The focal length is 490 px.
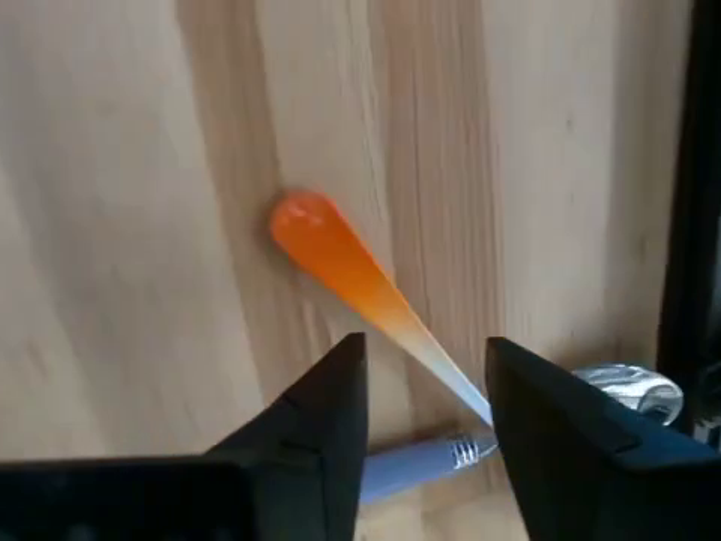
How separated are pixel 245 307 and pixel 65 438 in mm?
59

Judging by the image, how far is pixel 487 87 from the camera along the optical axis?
131 mm

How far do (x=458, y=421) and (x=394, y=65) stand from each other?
114 mm

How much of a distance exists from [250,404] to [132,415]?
31 mm

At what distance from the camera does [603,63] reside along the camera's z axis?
0.14m

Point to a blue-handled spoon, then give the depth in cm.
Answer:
[407, 462], 15.6 cm

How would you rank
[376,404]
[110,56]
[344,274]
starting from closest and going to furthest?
[110,56] → [344,274] → [376,404]

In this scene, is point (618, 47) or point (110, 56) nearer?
point (110, 56)

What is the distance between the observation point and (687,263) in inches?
6.31

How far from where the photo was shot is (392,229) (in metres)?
0.14

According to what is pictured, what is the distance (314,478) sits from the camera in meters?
0.05

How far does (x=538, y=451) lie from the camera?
0.08 metres

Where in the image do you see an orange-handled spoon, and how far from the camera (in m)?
(353, 293), 0.135 m

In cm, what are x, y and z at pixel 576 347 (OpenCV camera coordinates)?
(7.6, 2.7, 16.6)

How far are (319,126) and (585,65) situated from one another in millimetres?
79

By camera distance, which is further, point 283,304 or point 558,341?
point 558,341

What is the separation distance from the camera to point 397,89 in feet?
0.41

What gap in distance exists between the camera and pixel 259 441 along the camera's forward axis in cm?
6.1

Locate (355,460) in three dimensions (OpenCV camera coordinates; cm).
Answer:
(-0.1, 3.3, 8.3)
